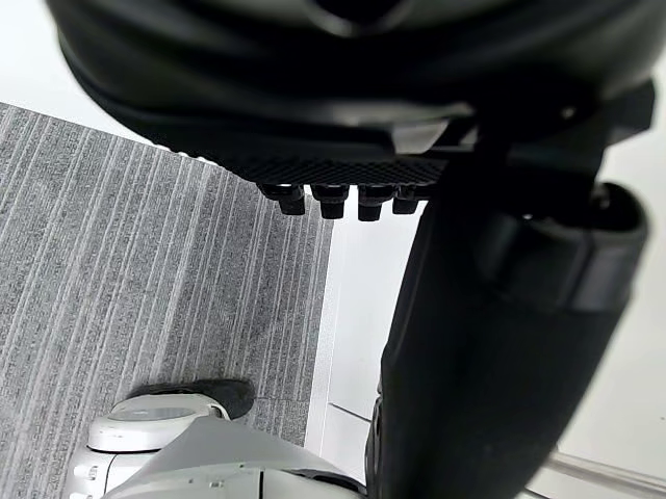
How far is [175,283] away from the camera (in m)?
0.58

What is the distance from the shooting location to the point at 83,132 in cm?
57.1

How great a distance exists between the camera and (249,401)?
1.924 feet

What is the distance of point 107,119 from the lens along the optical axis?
55.6cm

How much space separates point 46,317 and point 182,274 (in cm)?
20.7

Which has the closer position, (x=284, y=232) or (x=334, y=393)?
(x=334, y=393)

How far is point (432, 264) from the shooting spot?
0.178ft

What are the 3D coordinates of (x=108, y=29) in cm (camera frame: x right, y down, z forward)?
(-3.5, -3.4, 4.5)

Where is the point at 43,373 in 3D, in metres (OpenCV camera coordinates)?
(-0.476, 0.172, 0.486)

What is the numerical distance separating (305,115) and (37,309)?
66.9cm

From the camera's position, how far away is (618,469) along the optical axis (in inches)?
6.26

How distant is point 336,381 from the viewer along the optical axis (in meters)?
0.54

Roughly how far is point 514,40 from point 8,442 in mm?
734

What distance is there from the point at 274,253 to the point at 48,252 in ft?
1.22

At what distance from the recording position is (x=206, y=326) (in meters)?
0.59

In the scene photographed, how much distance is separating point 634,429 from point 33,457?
0.72 meters

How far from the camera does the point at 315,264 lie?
0.70 m

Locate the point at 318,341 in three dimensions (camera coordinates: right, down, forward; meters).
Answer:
(-0.060, 0.165, 0.668)

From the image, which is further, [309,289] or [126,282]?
[309,289]

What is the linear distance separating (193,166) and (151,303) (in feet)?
0.92
